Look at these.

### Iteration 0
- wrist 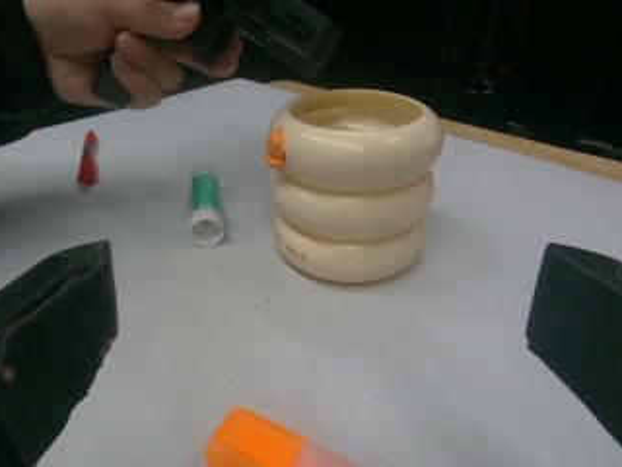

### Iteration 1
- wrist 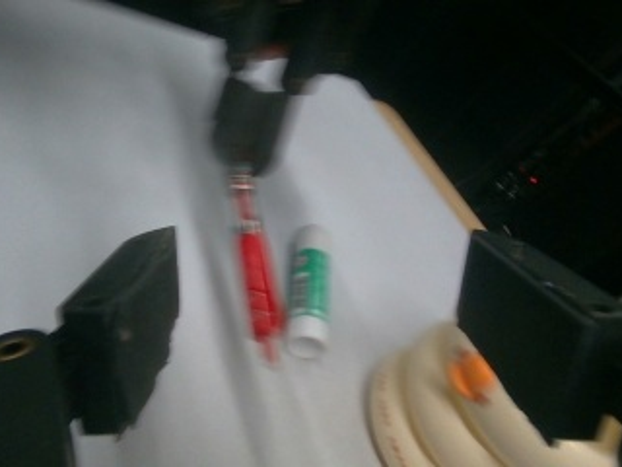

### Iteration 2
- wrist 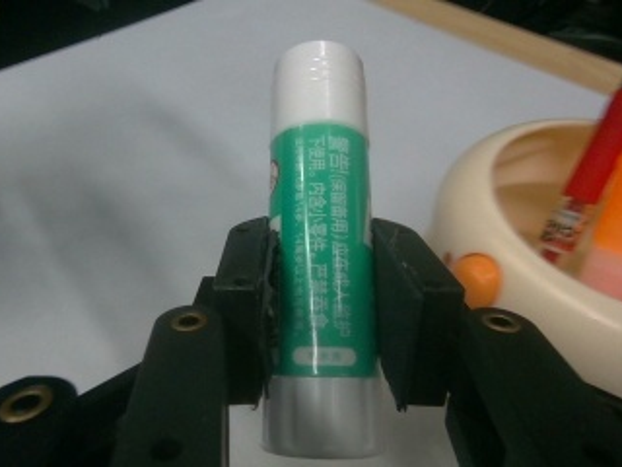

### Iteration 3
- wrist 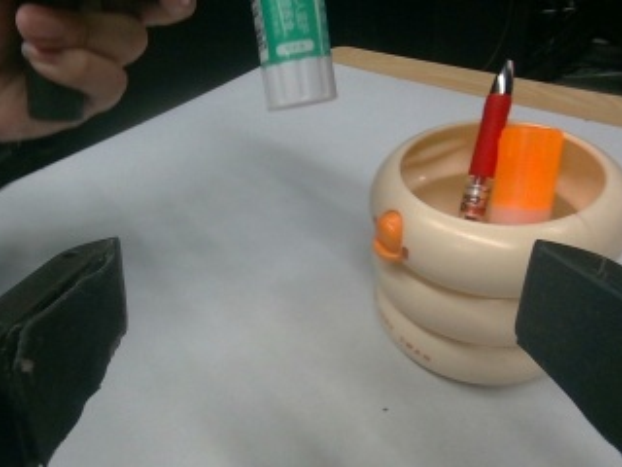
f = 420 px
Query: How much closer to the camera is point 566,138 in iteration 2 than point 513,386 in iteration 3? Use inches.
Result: 1.9 inches.
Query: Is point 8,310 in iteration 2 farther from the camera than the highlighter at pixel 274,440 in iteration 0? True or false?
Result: True.
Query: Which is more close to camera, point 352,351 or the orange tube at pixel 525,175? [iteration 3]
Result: The orange tube at pixel 525,175.
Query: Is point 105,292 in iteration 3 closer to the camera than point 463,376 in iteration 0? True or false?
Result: True.
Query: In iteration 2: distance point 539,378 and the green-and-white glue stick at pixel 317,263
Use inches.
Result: About 1.5 inches.
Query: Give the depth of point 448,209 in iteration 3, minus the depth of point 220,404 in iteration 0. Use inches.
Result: 1.7 inches.
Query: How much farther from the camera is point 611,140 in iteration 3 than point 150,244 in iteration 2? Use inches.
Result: 4.3 inches.
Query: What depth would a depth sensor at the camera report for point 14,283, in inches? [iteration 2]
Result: About 8.8 inches.
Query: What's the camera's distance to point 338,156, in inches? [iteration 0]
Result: About 8.7 inches.
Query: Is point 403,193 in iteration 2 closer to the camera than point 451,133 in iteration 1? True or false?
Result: True.
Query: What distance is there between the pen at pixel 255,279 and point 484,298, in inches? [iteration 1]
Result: About 3.6 inches.
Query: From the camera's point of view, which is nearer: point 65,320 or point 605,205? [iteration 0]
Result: Point 65,320.
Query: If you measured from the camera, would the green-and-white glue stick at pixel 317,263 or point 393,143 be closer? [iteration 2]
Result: The green-and-white glue stick at pixel 317,263.
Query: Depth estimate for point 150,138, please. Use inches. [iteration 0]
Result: About 18.9 inches.
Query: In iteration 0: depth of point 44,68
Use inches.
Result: About 9.9 inches.
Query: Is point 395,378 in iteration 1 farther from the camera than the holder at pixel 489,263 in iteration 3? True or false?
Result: True.
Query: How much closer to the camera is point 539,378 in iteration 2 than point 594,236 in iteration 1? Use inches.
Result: 62.0 inches.
